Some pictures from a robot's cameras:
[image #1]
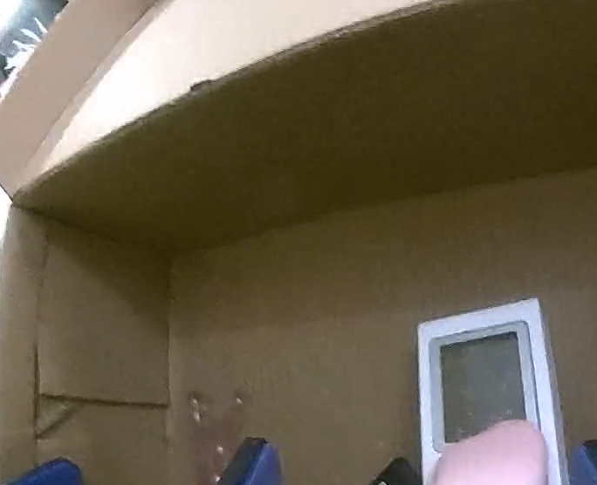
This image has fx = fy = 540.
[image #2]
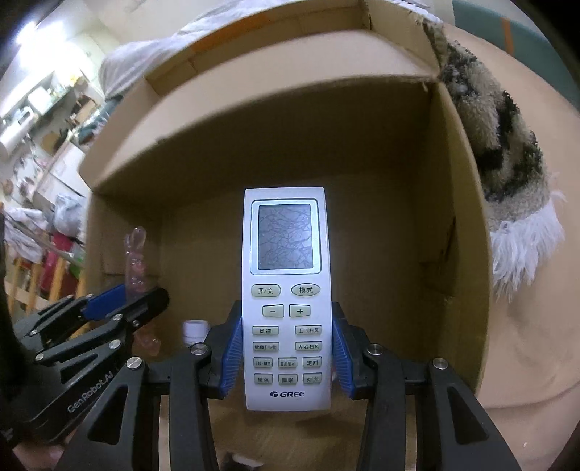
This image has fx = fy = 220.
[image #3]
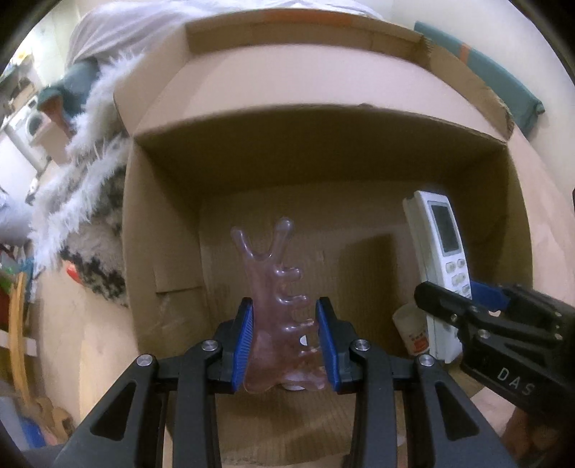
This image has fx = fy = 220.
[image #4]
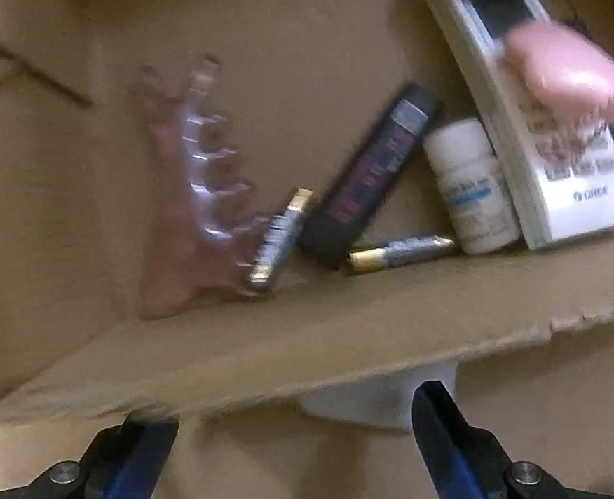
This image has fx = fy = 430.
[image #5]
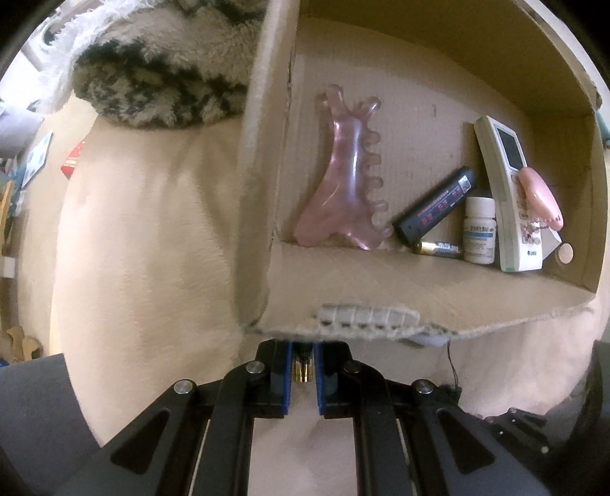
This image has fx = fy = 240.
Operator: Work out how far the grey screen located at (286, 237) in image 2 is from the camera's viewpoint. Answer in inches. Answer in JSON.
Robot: {"result_in": 4.4}
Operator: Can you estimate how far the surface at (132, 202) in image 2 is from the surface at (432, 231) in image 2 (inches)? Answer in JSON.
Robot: {"result_in": 10.7}
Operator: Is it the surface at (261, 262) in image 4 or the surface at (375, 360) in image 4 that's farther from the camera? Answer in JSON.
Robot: {"result": "surface at (261, 262) in image 4"}
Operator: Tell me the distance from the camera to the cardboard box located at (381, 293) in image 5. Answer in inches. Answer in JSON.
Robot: {"result_in": 2.4}
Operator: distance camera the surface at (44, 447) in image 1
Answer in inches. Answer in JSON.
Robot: {"result_in": 8.0}
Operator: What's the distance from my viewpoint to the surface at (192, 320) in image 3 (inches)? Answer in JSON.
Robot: {"result_in": 5.6}
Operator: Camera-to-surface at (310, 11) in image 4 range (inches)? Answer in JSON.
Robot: {"result_in": 6.4}
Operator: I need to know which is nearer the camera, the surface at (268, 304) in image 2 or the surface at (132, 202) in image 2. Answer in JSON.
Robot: {"result": "surface at (268, 304) in image 2"}
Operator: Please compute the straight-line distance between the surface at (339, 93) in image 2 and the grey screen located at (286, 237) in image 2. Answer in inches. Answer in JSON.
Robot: {"result_in": 3.0}
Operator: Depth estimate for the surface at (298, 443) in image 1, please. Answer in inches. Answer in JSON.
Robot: {"result_in": 8.5}
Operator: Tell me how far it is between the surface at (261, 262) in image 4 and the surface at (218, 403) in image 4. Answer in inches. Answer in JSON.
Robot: {"result_in": 3.4}
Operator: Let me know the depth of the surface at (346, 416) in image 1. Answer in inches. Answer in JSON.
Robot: {"result_in": 8.2}
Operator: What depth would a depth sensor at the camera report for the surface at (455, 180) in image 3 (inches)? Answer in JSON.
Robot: {"result_in": 7.4}
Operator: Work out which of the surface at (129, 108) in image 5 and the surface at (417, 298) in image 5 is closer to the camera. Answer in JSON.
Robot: {"result": "surface at (417, 298) in image 5"}
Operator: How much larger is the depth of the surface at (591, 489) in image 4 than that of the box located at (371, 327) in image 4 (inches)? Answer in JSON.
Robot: {"result_in": 1.4}
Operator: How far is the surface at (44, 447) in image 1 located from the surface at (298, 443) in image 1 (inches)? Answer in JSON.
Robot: {"result_in": 4.4}
